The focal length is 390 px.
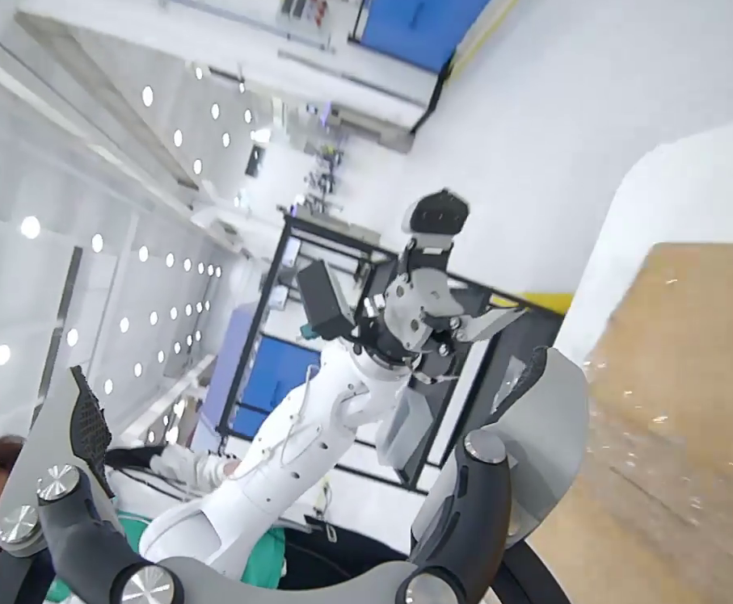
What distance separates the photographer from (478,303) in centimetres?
135.5

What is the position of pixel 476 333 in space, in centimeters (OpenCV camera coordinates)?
(9.3, 3.0, 36.8)

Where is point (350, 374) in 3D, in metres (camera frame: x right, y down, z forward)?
(-0.025, 0.082, 0.431)

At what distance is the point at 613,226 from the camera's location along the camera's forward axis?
1.599ft

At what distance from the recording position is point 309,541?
82.6 centimetres

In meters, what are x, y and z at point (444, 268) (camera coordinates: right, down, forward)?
(0.069, -0.030, 0.399)

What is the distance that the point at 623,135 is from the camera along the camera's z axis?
5.277 ft

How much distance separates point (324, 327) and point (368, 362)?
0.102m

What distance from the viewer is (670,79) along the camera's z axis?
1.463m

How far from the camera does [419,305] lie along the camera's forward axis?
366 millimetres

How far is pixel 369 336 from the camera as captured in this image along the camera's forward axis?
16.17 inches

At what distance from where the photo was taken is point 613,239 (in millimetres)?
482

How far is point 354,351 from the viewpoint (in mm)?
425
